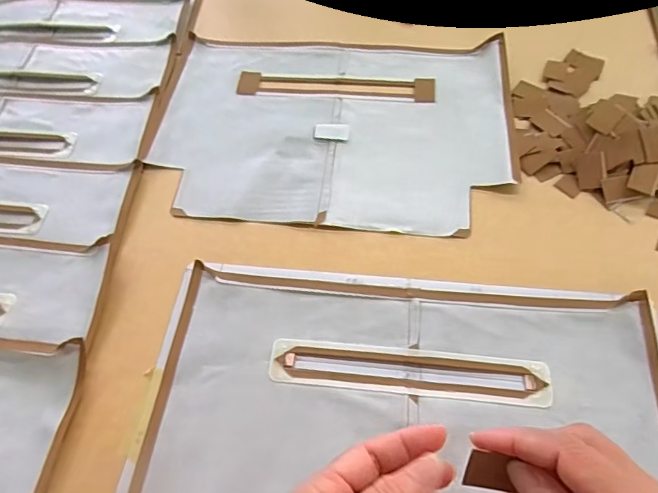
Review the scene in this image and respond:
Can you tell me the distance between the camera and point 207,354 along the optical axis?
0.35 m

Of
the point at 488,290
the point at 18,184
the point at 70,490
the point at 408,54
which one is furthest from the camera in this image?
the point at 408,54

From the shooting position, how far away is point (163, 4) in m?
0.56

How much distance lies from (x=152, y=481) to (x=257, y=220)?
0.705 feet

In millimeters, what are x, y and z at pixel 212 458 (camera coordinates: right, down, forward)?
(-79, 143, 314)

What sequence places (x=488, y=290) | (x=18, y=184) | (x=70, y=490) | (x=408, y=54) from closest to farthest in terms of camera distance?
(x=70, y=490), (x=488, y=290), (x=18, y=184), (x=408, y=54)

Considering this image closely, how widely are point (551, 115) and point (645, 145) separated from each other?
0.08 metres

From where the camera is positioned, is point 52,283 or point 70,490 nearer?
point 70,490

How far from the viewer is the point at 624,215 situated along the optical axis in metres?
0.40

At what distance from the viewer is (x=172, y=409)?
33.5 centimetres

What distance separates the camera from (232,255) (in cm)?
39.6

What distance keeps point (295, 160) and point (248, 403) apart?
222 mm

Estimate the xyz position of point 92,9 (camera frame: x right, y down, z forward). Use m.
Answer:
(-0.285, -0.286, 0.561)

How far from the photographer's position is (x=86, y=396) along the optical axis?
33.9 cm

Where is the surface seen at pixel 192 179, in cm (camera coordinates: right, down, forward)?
(-12.8, -6.3, 43.7)

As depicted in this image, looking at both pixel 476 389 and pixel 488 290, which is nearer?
pixel 476 389

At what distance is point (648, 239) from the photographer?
0.39 m

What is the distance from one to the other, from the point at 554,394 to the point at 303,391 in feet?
0.58

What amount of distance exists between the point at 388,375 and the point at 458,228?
14.0cm

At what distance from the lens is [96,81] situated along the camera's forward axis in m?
0.50

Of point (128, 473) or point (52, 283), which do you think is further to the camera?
point (52, 283)

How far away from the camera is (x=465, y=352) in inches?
13.71

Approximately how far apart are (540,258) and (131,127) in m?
0.40
